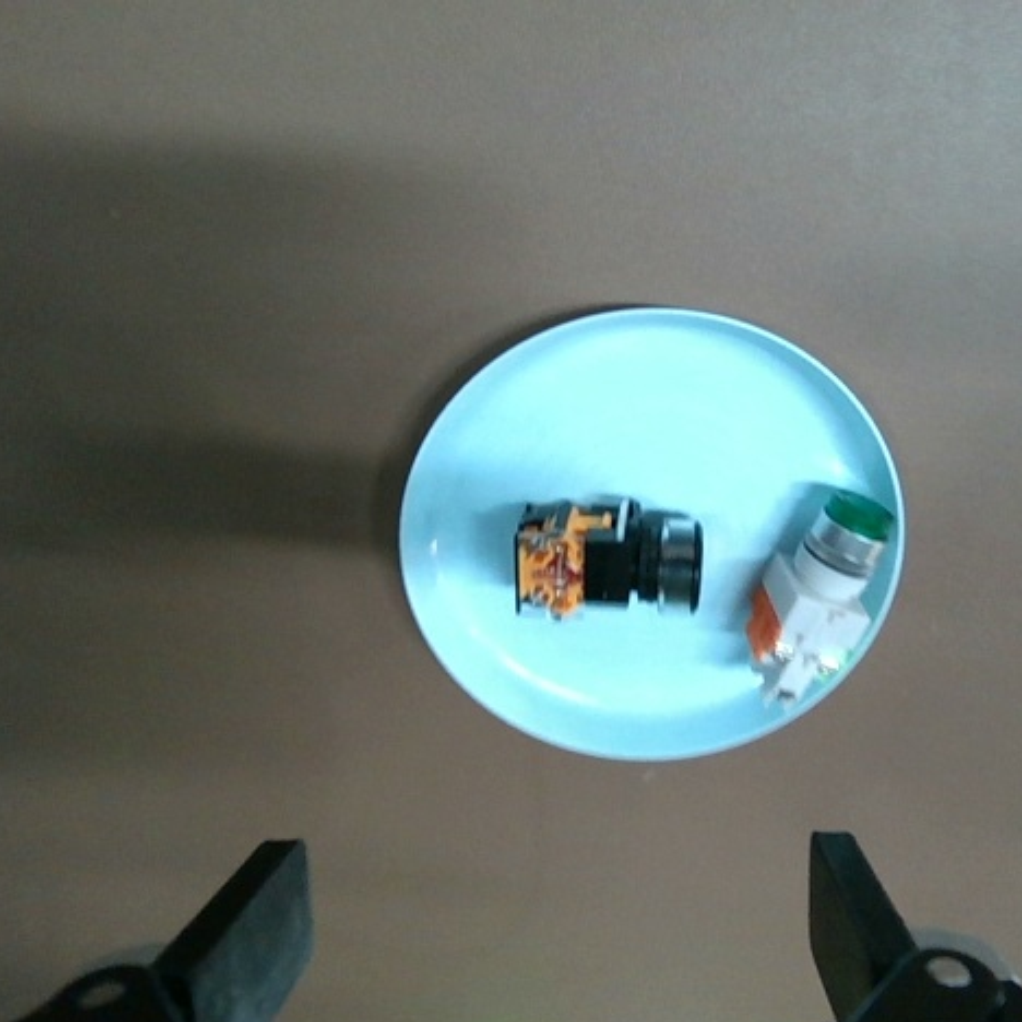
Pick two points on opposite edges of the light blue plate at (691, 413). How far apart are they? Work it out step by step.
True size ≈ 18.4 cm
Edge pixels: (400, 533), (905, 533)
Size in the image = 905 − 400 = 505 px
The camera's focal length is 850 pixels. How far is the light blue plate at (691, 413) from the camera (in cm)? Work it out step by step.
Depth = focal length × true size / size in the image = 850 × 18.4 / 505 = 31.0 cm
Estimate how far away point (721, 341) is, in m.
0.290
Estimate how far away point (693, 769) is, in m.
0.381
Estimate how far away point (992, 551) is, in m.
0.334
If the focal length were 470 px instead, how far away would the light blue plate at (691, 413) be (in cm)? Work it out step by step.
Depth = focal length × true size / size in the image = 470 × 18.4 / 505 = 17.1 cm
